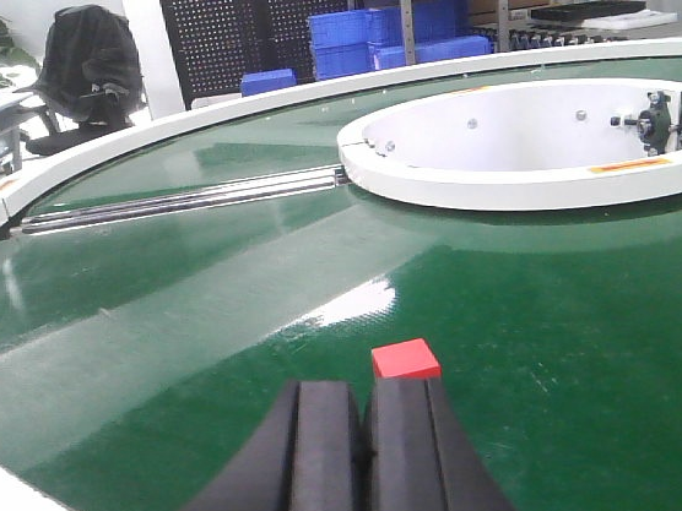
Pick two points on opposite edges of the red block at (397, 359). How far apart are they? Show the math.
True size ≈ 3.8 cm
Opposite edges: (373, 362), (435, 357)
Size in the image = √((435 - 373)² + (362 - 357)²) = 62 px
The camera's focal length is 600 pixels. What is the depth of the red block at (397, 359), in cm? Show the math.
Distance from the camera = focal length · true size / size in the image = 600 · 3.8 / 62 = 36.8 cm
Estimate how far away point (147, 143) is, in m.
1.317
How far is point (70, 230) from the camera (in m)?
0.837
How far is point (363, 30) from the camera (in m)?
3.482
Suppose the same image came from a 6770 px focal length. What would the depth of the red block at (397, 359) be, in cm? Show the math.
Distance from the camera = focal length · true size / size in the image = 6770 · 3.8 / 62 = 414.9 cm
